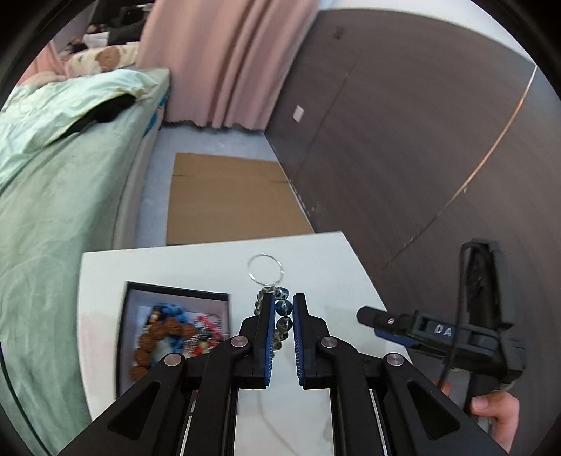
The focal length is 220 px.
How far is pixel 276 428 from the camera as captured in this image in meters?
0.170

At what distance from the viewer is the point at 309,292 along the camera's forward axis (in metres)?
0.301

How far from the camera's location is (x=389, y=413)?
1.79 inches

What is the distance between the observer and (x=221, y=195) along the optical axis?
1001 mm

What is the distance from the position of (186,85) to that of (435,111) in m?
1.374

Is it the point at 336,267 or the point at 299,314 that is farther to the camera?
the point at 336,267

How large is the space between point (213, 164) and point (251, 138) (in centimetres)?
52.8

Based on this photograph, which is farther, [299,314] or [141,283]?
[141,283]

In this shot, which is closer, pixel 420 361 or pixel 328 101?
pixel 420 361

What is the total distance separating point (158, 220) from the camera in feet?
2.566

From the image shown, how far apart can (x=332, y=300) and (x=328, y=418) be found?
170 millimetres

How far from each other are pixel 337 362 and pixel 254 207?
0.997 meters

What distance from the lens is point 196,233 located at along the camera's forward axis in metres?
0.815

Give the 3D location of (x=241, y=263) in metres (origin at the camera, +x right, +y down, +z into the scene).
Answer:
(-0.056, 0.027, 0.291)

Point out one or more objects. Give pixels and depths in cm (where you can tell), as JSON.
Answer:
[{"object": "dark wall", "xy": [420, 140], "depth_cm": 52.9}, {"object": "blue-grey beaded bracelet", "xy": [283, 308]}, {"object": "green quilt", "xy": [52, 196]}, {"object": "open black jewelry box", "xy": [130, 333], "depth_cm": 15.2}]

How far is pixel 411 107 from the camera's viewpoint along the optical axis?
530 millimetres

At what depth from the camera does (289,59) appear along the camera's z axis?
107.5 cm

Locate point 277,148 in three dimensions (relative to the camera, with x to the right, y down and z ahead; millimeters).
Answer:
(-32, -656, 1395)
